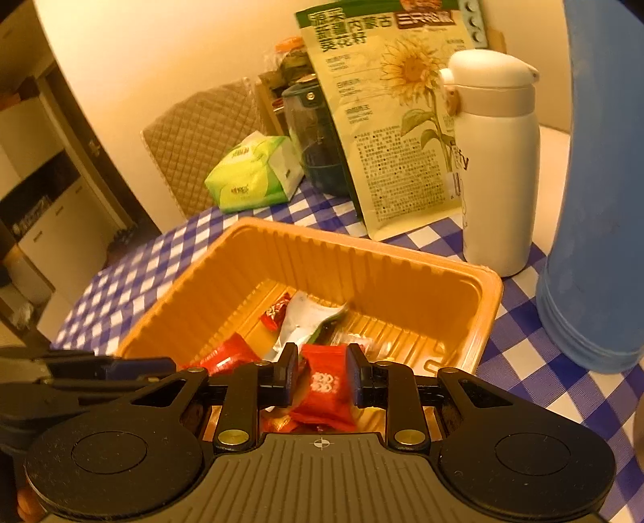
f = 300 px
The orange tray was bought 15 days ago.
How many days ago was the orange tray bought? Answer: 15 days ago
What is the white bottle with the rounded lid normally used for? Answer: It is used for holding and carrying drinks.
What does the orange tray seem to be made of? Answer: Plastic
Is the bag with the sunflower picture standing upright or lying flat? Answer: Standing upright
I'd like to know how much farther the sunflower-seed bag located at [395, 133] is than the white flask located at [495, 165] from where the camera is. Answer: roughly 10.4 centimeters
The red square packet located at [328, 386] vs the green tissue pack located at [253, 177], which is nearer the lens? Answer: the red square packet
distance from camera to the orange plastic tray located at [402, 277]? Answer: roughly 21.2 centimeters
